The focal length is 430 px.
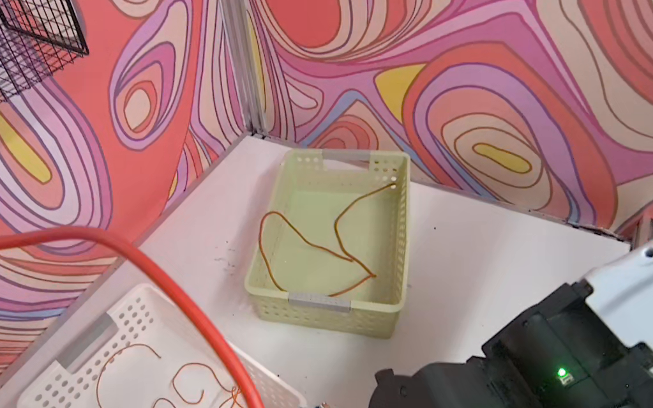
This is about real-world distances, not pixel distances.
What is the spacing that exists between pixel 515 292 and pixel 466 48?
34.4cm

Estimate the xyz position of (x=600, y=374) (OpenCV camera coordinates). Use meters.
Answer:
(0.161, 0.096, 0.271)

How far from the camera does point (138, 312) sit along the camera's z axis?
570mm

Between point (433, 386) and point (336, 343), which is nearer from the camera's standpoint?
point (433, 386)

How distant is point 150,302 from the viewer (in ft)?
1.908

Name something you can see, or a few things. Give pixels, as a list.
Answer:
- red cable (118, 242)

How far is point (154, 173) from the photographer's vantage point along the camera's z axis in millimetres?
783

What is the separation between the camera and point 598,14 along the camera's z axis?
23.67 inches

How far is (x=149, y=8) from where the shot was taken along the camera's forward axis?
696 millimetres

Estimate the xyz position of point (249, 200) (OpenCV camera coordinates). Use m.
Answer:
(-0.151, -0.005, 0.808)

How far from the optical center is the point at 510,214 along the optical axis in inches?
29.38

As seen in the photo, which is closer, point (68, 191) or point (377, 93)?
point (68, 191)

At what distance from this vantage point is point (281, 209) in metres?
0.727

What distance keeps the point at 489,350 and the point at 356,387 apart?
26.0 cm

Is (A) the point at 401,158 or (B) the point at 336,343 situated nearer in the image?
(B) the point at 336,343

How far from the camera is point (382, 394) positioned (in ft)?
0.962

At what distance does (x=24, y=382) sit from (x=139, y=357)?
0.584 ft

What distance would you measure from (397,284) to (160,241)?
429 millimetres
